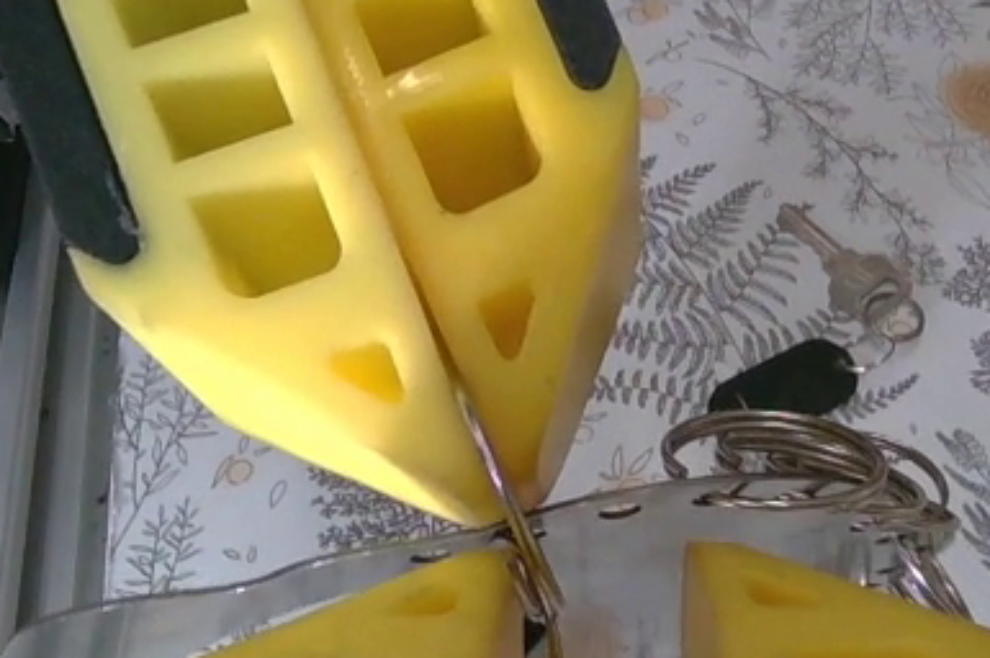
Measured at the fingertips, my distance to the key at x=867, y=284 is 9.8 inches.
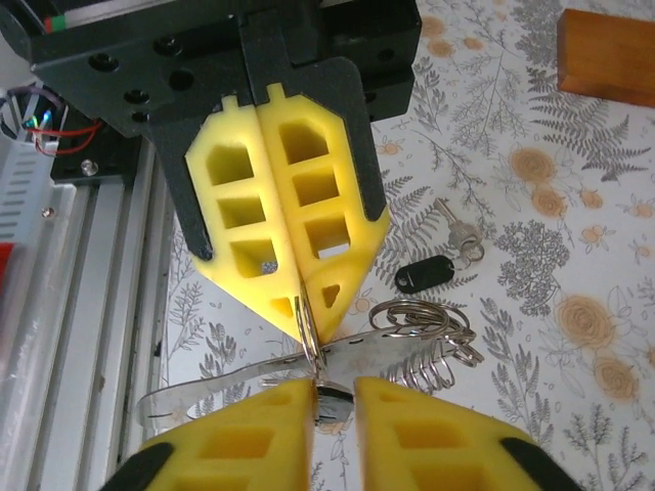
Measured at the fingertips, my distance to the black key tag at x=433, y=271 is 9.0 inches.
